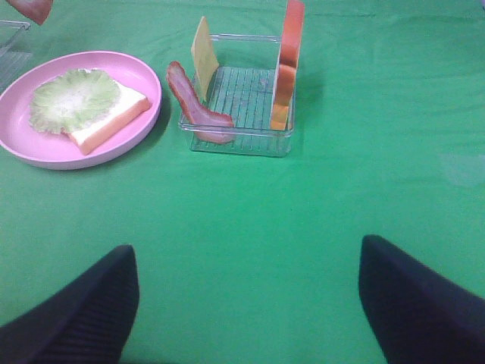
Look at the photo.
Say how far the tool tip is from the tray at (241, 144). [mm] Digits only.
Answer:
342
